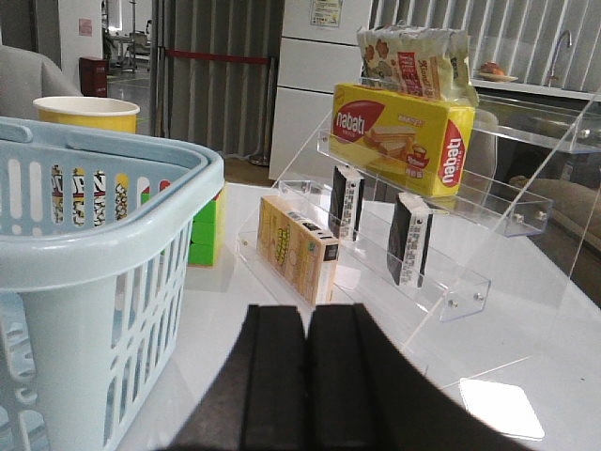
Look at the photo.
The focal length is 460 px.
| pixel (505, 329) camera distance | 52.6 cm |
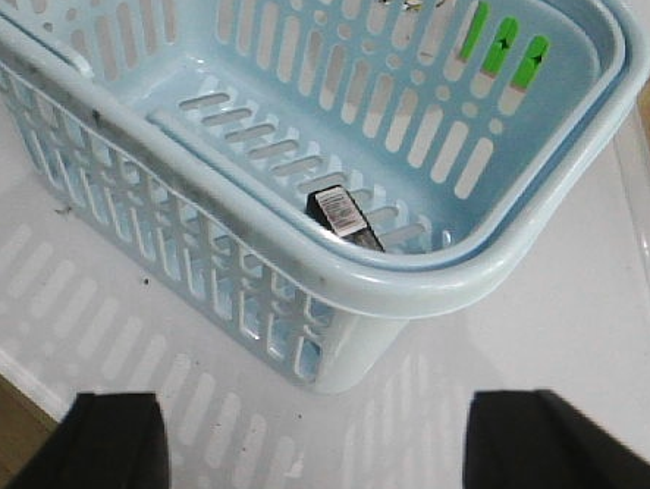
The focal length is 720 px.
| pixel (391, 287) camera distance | 24.8 cm |
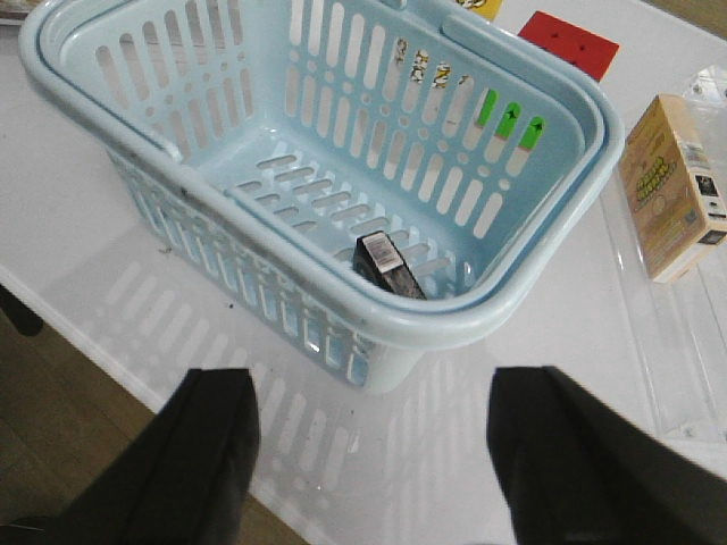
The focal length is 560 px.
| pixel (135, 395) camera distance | 39.6 cm |
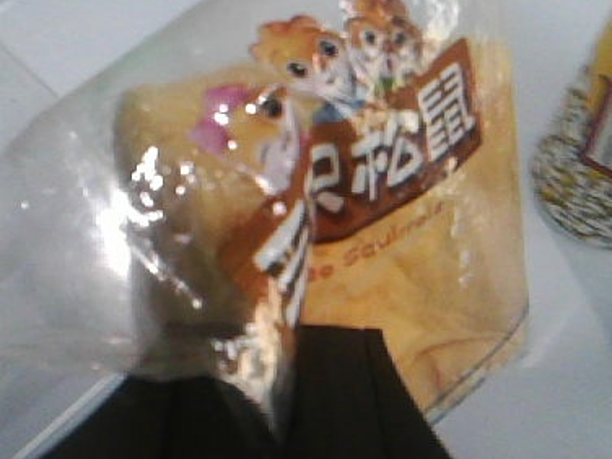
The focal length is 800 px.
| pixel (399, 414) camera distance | 9.6 cm |
